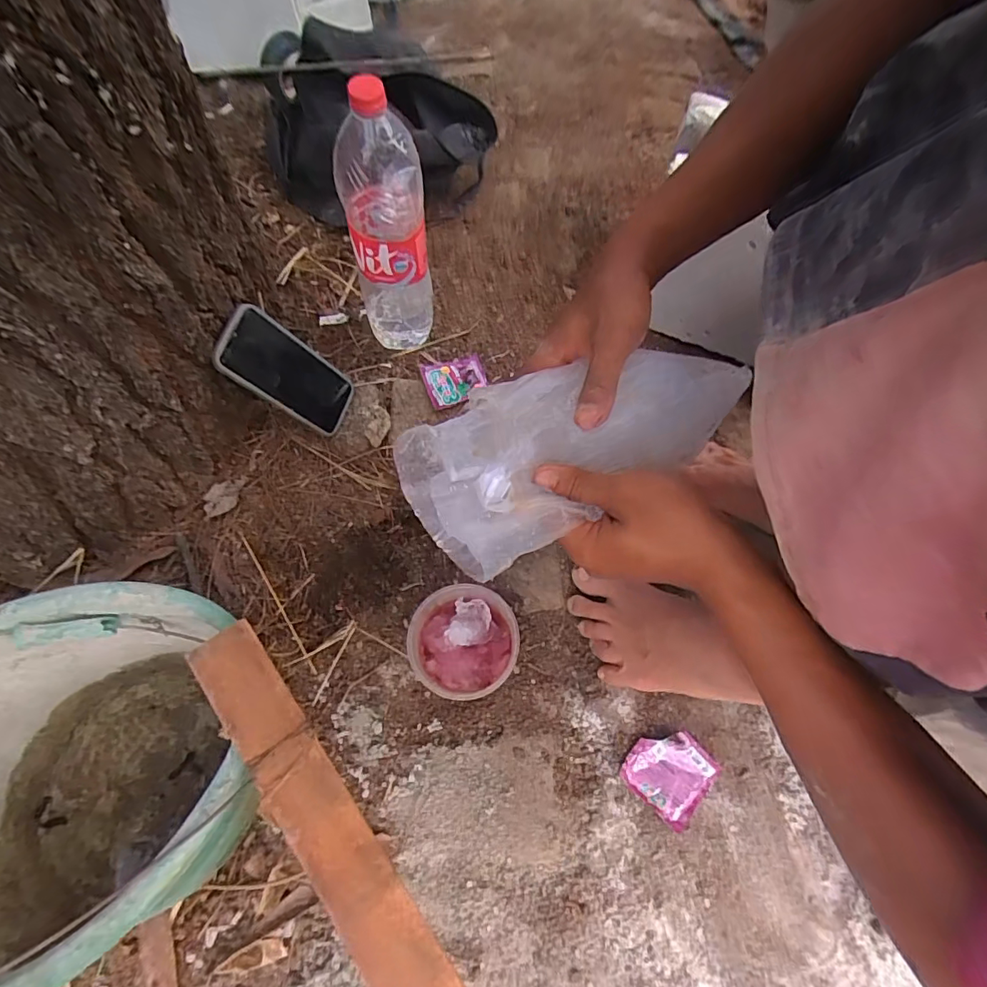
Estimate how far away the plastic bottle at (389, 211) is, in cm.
59.3
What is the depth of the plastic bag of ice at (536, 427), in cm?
34.0
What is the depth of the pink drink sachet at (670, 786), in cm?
48.9
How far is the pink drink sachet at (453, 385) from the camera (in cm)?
67.9
